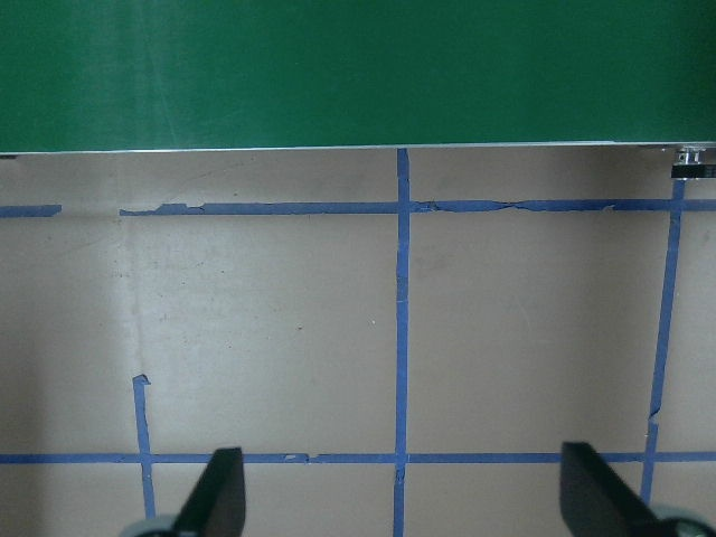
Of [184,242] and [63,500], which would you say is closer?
[184,242]

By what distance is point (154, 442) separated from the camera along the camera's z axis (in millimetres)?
498

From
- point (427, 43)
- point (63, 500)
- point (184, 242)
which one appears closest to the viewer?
point (427, 43)

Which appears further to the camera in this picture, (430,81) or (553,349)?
(553,349)

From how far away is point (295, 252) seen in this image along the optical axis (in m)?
0.462

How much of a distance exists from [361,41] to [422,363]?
279mm

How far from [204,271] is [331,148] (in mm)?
177

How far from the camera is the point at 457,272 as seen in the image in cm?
46.4

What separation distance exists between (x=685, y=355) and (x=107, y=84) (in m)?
0.534

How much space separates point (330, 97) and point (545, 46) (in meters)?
0.153

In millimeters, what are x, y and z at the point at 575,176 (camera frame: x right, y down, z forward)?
(184, -79, 448)

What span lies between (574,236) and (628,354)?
0.405ft

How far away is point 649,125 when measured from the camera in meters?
0.367

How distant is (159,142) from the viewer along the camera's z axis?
371mm

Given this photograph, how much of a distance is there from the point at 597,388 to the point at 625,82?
0.274 meters

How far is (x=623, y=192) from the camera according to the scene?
45.0 centimetres

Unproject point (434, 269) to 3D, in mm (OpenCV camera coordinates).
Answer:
(65, 1, 464)

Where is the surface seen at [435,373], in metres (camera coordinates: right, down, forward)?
(0.068, 0.098, 0.482)

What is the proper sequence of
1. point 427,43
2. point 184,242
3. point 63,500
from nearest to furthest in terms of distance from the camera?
1. point 427,43
2. point 184,242
3. point 63,500

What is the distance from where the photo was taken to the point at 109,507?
512 millimetres

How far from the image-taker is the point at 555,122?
367 millimetres

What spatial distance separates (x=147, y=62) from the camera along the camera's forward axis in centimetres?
36.3
